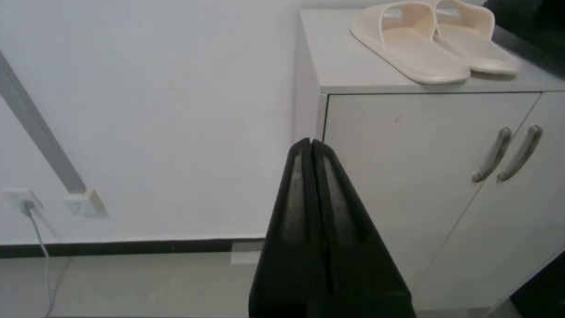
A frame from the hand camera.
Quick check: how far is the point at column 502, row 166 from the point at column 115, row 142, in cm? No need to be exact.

65cm

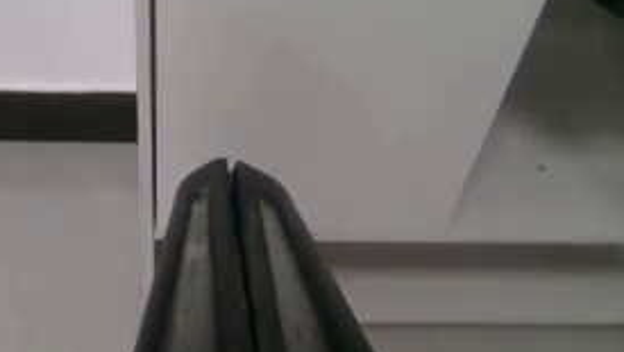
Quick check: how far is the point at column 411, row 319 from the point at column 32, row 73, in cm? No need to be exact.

41cm

